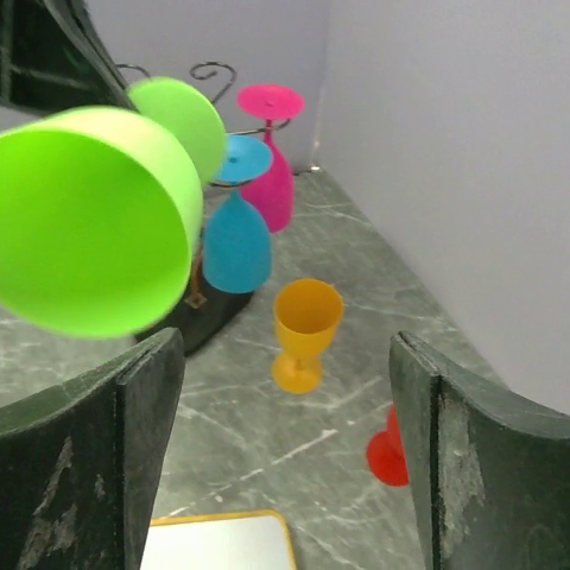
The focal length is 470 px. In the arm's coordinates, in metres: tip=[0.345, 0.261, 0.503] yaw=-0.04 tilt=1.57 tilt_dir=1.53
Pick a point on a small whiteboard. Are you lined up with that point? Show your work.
Small whiteboard: pixel (241, 540)
Spot straight below the gripper: (258, 567)
Offset right in the picture ≈ -0.021 m
Offset up in the picture ≈ 0.017 m
Picture right, in the arm's axes = (cos(yaw), sin(yaw)) = (cos(-0.04), sin(-0.04)) = (0.999, -0.040)
Picture up, in the arm's axes = (-sin(yaw), cos(yaw)) = (0.040, 0.999)
Move = offset right × picture right + offset up × picture up = -0.021 × (0.999, -0.040) + 0.017 × (0.040, 0.999) = (-0.020, 0.018) m
Goal = tip + move = (0.345, 0.261) + (-0.020, 0.018) = (0.325, 0.279) m
Distance to move = √((-0.020)² + 0.018²) = 0.027 m
Lined up (within 0.02 m)? 0.027 ≥ 0.02, so no
